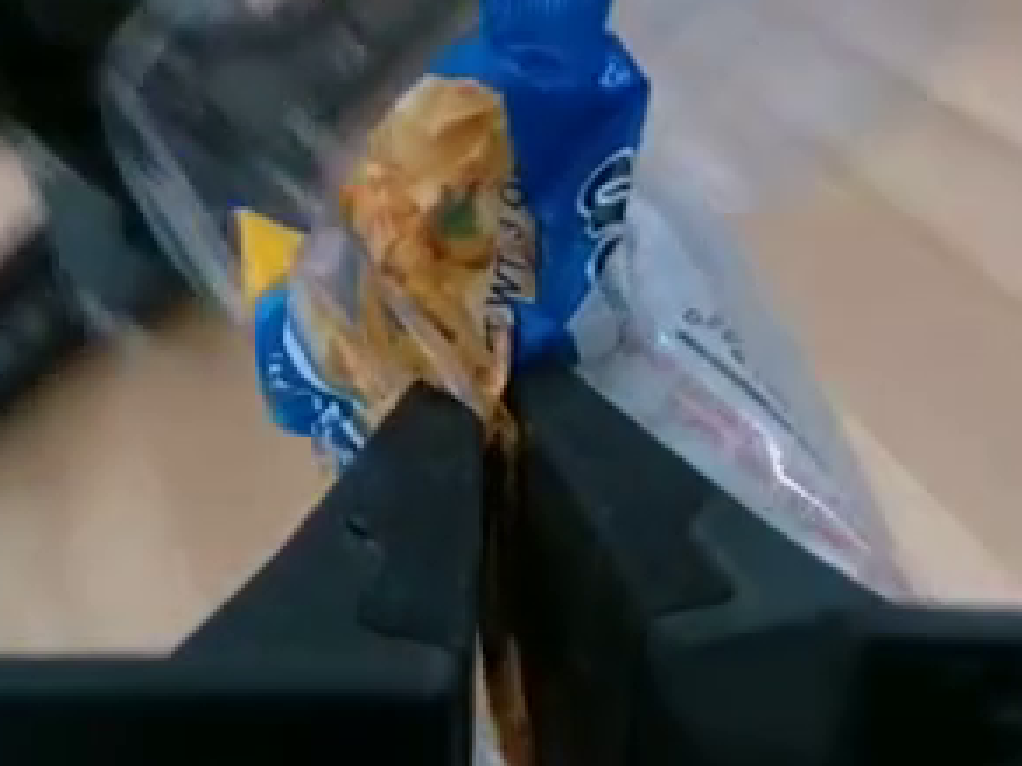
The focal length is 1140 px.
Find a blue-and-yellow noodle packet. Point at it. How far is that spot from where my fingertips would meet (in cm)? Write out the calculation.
Where the fingertips would meet: pixel (475, 419), depth ≈ 10.9 cm
Blue-and-yellow noodle packet: pixel (432, 292), depth ≈ 10.1 cm
Ahead = object depth − fingertip depth = 10.1 − 10.9 = -0.8 cm
Right of the fingertips ≈ -0.5 cm
Down from the fingertips ≈ -1.3 cm
Distance = √(ahead² + right² + down²) = √((-0.8)² + (-0.5)² + (-1.3)²) = 1.6 cm
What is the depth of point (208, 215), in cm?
40.0
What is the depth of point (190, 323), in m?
0.434
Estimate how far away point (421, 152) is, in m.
0.102
